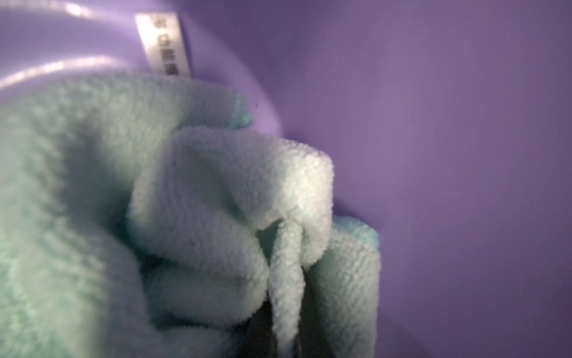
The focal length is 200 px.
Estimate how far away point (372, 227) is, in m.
0.078
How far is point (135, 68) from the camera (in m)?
0.079
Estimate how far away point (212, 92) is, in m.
0.076
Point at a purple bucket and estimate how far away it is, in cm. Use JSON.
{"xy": [427, 91], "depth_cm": 5.4}
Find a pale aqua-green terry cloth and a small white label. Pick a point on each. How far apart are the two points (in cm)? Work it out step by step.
Pale aqua-green terry cloth: pixel (134, 178), depth ≈ 6.4 cm
Small white label: pixel (158, 25), depth ≈ 7.5 cm
Difference across the image ≈ 5.3 cm
Depth difference = 7.5 − 6.4 = 1.1 cm
Total distance = √(difference across the image² + depth difference²) = √(5.3² + 1.1²) = 5.4 cm
